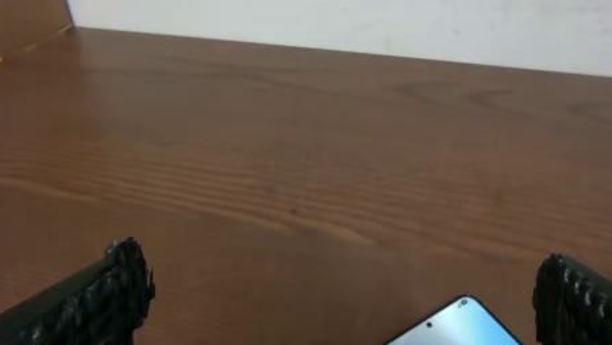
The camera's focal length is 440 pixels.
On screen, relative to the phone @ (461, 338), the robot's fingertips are higher.
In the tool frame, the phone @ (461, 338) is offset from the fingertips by 6.9 centimetres to the right, 14.8 centimetres down and 9.9 centimetres forward.
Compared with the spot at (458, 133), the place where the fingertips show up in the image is lower.
